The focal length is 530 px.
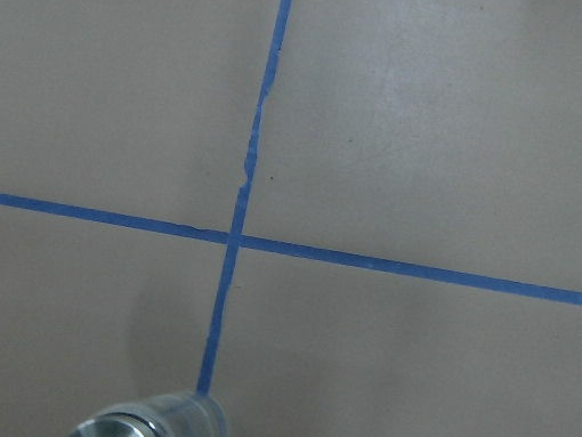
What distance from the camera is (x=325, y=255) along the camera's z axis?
1.410 ft

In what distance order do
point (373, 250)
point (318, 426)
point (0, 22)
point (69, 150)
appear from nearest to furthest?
point (318, 426) < point (373, 250) < point (69, 150) < point (0, 22)

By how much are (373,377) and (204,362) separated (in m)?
0.132

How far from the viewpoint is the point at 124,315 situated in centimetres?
42.5

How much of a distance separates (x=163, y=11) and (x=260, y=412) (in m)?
0.364

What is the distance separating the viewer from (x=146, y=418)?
0.880 ft

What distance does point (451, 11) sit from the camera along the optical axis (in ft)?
1.565

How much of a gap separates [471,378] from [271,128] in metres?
0.260

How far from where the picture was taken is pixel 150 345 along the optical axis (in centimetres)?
41.9

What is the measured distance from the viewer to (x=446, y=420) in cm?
39.6

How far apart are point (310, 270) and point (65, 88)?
276mm

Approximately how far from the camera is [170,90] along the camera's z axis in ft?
1.547

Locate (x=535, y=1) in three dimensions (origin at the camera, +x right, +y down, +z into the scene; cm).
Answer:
(21.8, -19.3, 47.5)

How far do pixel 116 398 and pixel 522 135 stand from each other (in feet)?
1.293

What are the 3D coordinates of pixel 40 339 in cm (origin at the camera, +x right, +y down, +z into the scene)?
(-20.3, 9.8, 42.4)

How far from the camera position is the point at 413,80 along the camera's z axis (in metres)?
0.463

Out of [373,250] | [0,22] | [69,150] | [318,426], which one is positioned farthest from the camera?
[0,22]

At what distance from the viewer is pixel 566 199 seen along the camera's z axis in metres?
0.432

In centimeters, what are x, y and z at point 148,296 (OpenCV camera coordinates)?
(-11.6, 6.3, 42.8)

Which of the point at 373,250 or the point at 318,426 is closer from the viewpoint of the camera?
the point at 318,426

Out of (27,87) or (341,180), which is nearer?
(341,180)

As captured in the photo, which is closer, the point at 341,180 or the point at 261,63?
the point at 341,180

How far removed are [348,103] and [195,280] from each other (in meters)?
0.200
